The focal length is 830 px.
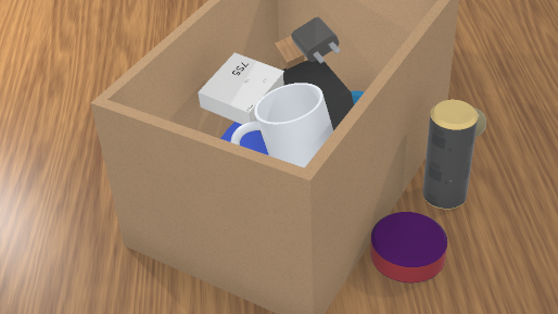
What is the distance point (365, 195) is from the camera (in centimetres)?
92.5

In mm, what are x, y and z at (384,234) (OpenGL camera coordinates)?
(120, -88, -963)

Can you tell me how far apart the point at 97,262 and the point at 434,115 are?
432 mm

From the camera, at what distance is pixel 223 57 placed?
1.059 m

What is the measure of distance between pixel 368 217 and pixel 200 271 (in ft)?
0.661

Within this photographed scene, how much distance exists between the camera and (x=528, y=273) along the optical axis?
958 mm

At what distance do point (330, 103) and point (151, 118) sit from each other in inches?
8.96

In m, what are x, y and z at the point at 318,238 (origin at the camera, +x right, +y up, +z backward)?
(0.039, -0.081, -0.832)

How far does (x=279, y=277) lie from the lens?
0.882 meters

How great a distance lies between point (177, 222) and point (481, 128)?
0.438m

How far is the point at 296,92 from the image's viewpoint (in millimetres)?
916

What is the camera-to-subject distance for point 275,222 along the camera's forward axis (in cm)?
82.8

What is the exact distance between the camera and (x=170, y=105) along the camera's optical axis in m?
0.984

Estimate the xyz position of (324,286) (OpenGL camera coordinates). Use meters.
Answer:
(0.048, -0.137, -0.894)

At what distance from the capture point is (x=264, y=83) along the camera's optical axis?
0.986 metres

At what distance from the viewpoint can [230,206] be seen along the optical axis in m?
0.850
